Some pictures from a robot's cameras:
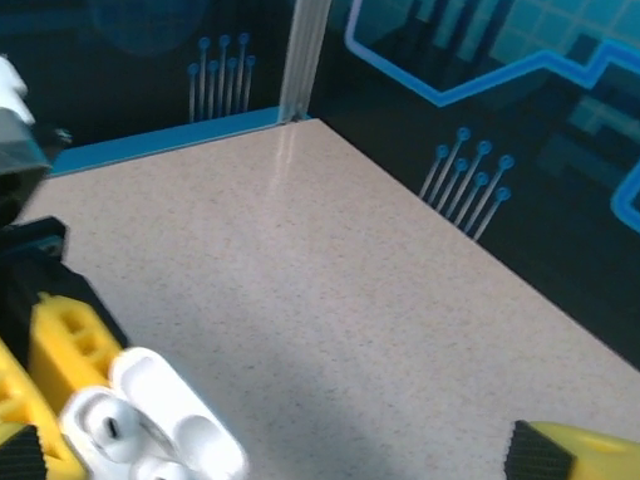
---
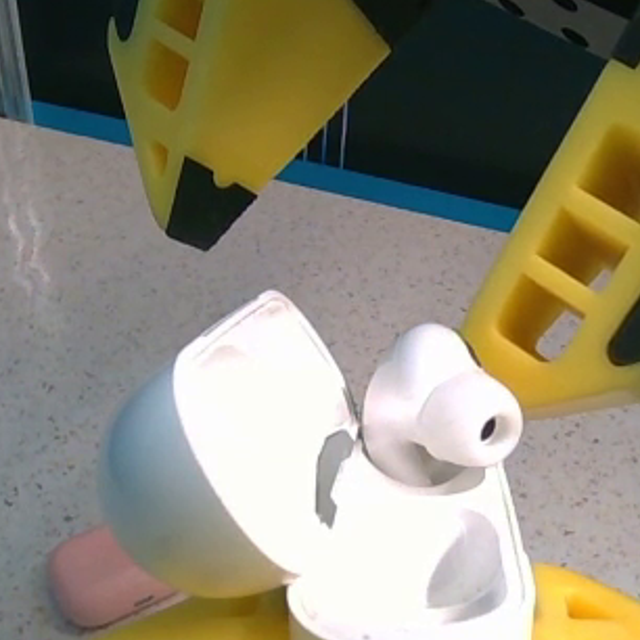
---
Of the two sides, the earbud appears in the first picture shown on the left.
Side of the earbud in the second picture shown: right.
